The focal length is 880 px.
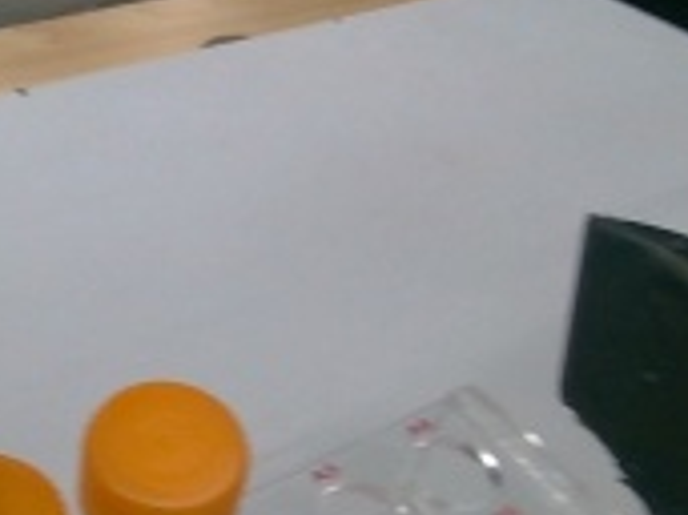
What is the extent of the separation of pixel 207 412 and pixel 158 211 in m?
0.241

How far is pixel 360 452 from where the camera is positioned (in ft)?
0.881

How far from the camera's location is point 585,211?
15.84 inches

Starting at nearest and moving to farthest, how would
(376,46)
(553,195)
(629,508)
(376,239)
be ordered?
1. (629,508)
2. (376,239)
3. (553,195)
4. (376,46)

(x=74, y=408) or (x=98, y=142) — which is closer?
(x=74, y=408)

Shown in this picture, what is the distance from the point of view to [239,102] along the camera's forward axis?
420mm

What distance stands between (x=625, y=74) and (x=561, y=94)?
0.057 metres

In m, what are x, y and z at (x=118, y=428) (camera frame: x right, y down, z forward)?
(-0.028, 0.021, 0.104)

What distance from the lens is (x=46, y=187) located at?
1.109ft

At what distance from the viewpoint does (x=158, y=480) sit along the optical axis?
101 millimetres

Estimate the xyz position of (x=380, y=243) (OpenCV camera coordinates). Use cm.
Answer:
(1.2, -0.5, 35.3)

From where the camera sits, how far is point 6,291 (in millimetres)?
287

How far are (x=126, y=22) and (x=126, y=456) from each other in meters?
0.452

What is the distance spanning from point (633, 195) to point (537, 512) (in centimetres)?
19.7

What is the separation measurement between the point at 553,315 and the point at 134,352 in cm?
15.5

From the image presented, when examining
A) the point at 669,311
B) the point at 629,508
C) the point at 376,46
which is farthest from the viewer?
the point at 376,46

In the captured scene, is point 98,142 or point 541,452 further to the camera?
point 98,142

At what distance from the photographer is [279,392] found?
280mm

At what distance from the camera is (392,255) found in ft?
1.144

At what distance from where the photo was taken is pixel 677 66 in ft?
1.783

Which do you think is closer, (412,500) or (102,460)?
(102,460)

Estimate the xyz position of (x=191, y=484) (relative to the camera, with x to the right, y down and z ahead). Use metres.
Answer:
(-0.018, 0.027, 0.102)

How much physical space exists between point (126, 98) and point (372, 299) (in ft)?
0.533
